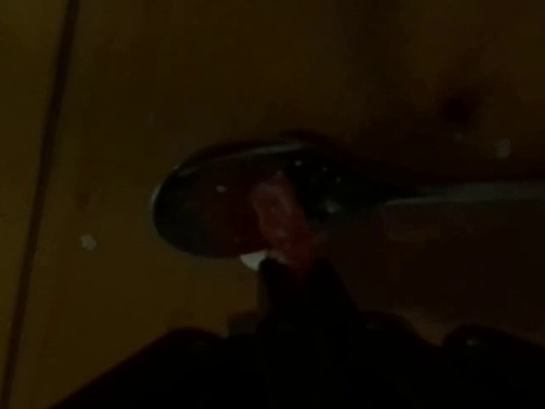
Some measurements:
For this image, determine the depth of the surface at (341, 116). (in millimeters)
About 164 mm from the camera.
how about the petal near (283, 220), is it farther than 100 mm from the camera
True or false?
true
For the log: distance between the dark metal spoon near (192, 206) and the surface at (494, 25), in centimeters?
It's about 8.5 cm.
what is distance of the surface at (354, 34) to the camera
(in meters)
0.156 m from the camera.
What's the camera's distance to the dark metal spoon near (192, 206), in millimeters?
Maybe 149 mm.
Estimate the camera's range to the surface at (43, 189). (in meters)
Roughly 0.164 m from the viewpoint.
